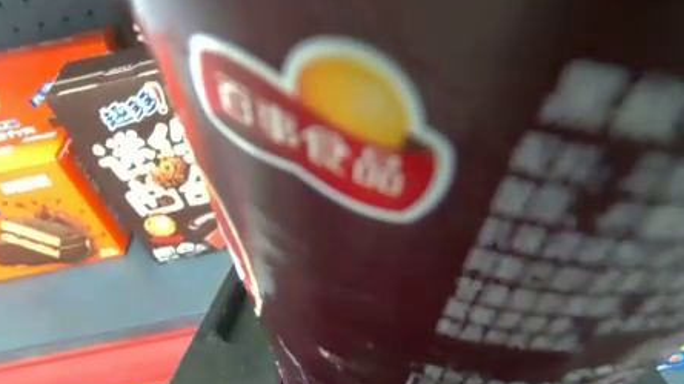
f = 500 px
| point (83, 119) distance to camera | 29.7 cm. |
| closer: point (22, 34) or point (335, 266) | Point (335, 266). |
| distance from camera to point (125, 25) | 47.7 cm. |
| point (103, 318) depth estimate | 35.4 cm. |
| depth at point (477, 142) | 3.4 cm. |
